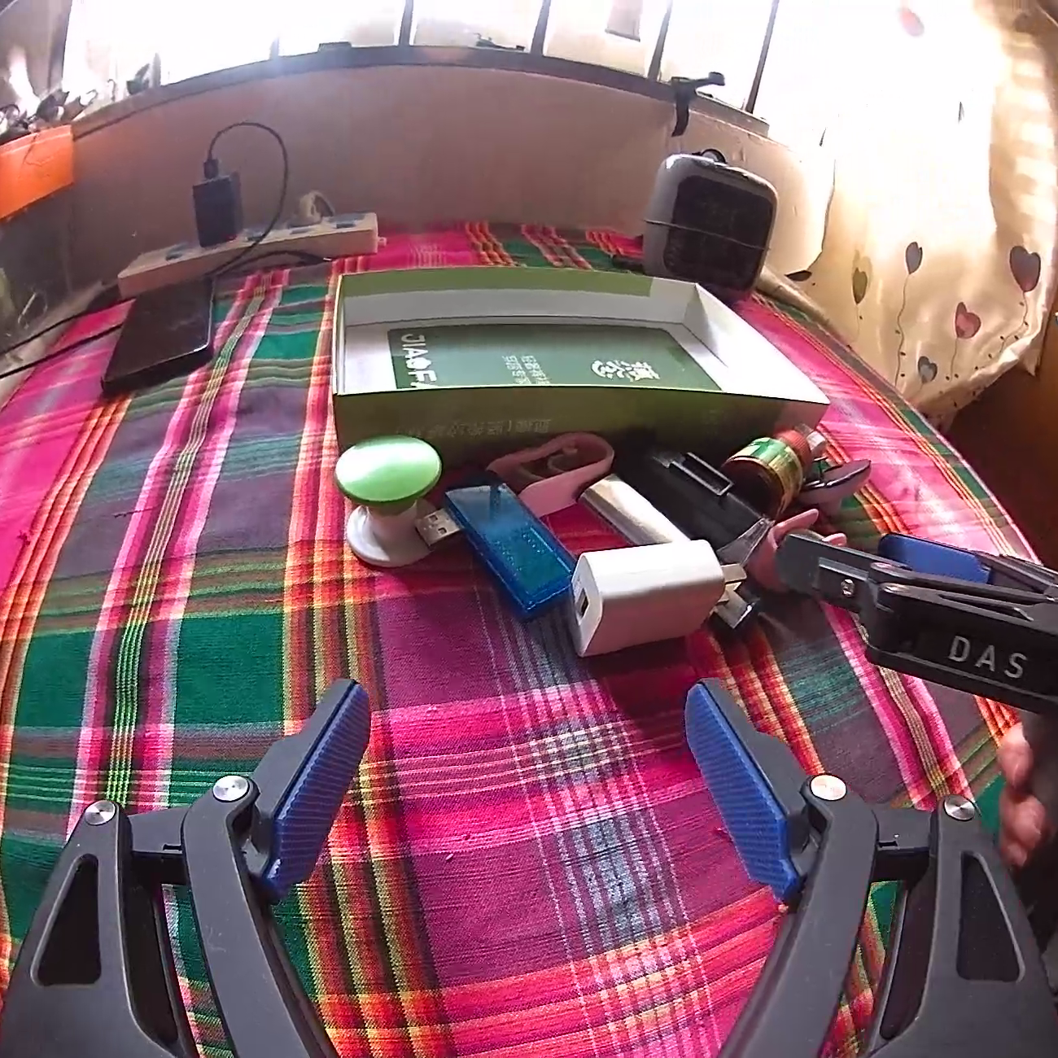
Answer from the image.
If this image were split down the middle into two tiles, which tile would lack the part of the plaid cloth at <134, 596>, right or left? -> Right.
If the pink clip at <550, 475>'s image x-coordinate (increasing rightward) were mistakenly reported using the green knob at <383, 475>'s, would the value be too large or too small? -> Too small.
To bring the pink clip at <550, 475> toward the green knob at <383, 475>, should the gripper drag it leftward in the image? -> Yes.
